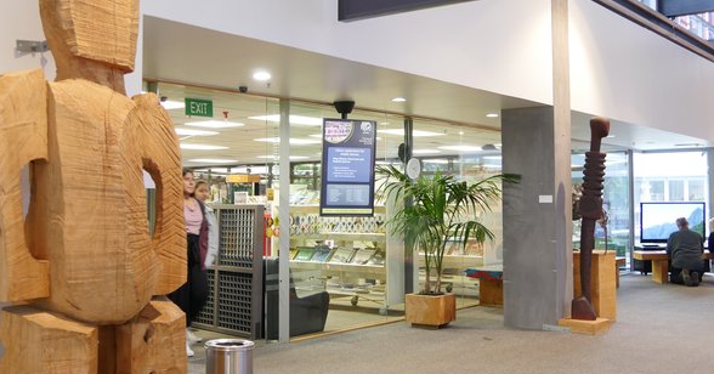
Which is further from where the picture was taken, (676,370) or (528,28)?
(528,28)

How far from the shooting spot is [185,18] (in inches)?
158

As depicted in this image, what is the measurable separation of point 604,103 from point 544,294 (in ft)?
8.01

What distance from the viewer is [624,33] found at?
29.7ft

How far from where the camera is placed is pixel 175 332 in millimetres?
2540

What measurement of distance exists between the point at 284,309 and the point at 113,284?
4513 mm

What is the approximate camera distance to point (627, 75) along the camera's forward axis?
9.16 m

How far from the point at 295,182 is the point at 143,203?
4.52 metres

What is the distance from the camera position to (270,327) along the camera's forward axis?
6.70 metres

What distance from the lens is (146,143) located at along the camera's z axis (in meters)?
2.49

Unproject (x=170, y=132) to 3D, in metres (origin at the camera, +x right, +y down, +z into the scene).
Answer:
(-0.62, -0.18, 2.59)

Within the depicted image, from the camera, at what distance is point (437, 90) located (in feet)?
21.6

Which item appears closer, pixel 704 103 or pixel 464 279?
pixel 464 279

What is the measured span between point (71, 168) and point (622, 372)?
4477mm

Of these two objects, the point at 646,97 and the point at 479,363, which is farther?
the point at 646,97

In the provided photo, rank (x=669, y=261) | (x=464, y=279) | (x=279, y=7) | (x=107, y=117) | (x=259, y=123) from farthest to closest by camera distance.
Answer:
(x=669, y=261), (x=464, y=279), (x=259, y=123), (x=279, y=7), (x=107, y=117)

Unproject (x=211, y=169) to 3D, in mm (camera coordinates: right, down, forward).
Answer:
(-1316, -160, 7028)

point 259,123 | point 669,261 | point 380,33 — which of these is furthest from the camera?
point 669,261

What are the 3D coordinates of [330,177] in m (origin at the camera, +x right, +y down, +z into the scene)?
(-0.23, -0.08, 6.97)

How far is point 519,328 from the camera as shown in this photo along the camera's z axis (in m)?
7.49

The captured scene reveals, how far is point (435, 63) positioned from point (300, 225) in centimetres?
197

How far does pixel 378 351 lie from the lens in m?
6.29

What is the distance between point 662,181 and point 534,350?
9138 mm
